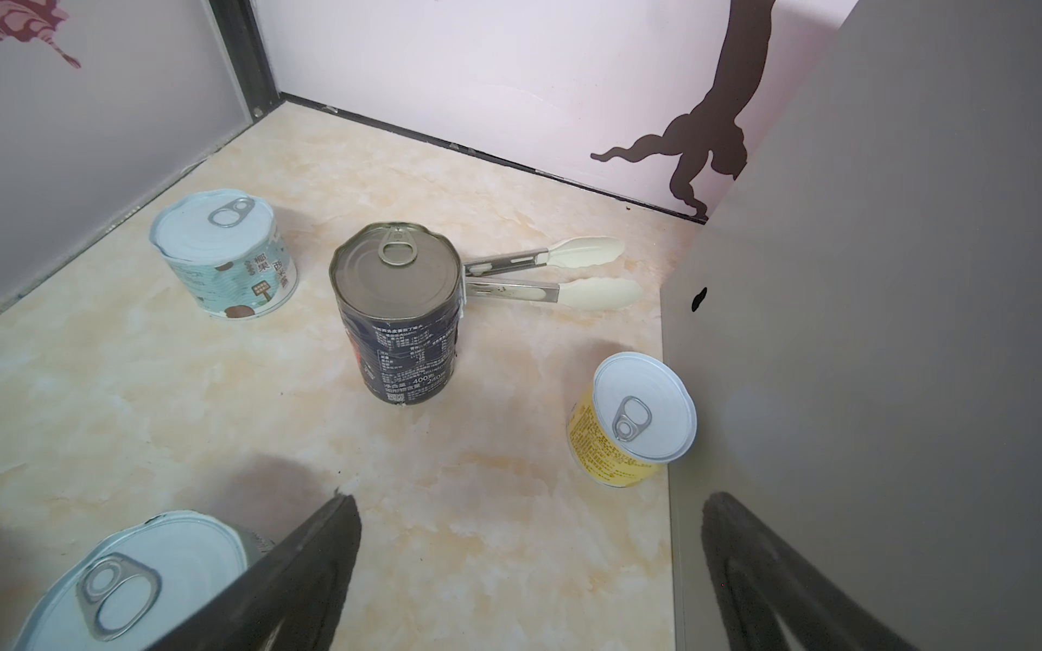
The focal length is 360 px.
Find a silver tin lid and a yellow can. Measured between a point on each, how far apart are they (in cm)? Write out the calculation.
Silver tin lid: pixel (396, 269), depth ≈ 21.8 cm
Yellow can: pixel (635, 419), depth ≈ 24.2 cm
Difference in the image plane ≈ 17.5 cm
Depth difference = 24.2 - 21.8 = 2.4 cm
Distance = sqrt(difference in the image plane^2 + depth difference^2) = sqrt(17.5^2 + 2.4^2) = 17.7 cm
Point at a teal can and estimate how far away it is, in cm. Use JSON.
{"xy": [215, 236], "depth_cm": 26.0}
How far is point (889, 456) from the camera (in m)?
0.133
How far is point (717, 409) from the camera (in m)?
0.245
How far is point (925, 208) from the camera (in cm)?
14.5
